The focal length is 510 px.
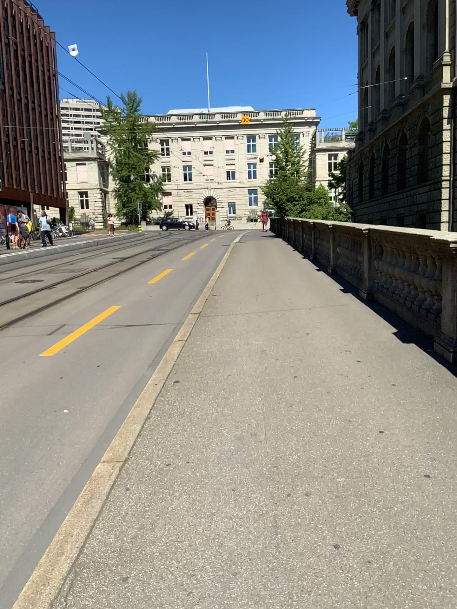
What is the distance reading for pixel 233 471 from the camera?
9.04 feet

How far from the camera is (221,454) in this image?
295cm

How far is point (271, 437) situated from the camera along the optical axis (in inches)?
123

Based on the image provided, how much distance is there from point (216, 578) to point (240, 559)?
137 mm

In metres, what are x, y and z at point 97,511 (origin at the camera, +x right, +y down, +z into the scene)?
(-0.64, 1.02, 2.47)

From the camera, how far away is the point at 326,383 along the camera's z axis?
394cm

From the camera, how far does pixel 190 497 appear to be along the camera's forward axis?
2.53 m

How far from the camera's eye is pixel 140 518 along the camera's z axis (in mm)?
2373

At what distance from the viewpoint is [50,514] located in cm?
255

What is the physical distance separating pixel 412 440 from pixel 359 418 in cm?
40

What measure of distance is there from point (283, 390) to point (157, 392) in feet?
3.32

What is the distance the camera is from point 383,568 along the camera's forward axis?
196 cm

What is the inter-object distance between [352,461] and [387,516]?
0.51m

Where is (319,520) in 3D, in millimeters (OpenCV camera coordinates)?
(401, 978, 2273)

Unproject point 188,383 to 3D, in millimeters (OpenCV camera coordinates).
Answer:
(-342, 664, 4195)

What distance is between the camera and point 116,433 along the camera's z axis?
3348 millimetres

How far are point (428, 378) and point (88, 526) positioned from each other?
2756 millimetres
